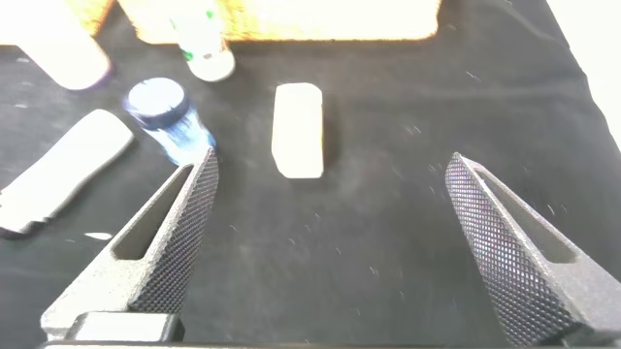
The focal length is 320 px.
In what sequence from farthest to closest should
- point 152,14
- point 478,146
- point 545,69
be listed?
point 152,14, point 545,69, point 478,146

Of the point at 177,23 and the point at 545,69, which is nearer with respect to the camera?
the point at 177,23

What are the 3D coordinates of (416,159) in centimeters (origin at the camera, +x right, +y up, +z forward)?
(10.7, 1.8, 31.0)

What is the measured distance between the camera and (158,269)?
0.08 metres

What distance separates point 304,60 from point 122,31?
0.28 metres

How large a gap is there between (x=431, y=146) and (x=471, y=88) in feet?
0.30

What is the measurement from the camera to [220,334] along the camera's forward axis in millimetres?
253

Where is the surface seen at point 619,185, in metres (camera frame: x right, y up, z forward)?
(0.279, -0.007, 0.280)

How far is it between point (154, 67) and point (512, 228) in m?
0.44

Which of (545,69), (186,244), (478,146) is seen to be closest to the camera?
(186,244)

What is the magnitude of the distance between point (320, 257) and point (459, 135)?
0.613ft

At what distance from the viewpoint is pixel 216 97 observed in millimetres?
371

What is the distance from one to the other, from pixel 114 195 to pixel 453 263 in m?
0.33

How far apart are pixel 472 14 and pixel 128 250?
0.47m

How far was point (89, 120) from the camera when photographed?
1.091 ft

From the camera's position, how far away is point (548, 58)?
35.5 centimetres

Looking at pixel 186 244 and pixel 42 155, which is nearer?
pixel 186 244

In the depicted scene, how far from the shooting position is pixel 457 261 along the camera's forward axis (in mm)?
262

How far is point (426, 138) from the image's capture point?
32.1 centimetres

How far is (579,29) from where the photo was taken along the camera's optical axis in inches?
14.74

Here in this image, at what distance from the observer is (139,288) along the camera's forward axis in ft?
0.24

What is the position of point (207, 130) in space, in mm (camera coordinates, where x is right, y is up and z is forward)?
(-107, 50, 334)

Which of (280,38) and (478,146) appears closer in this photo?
(478,146)
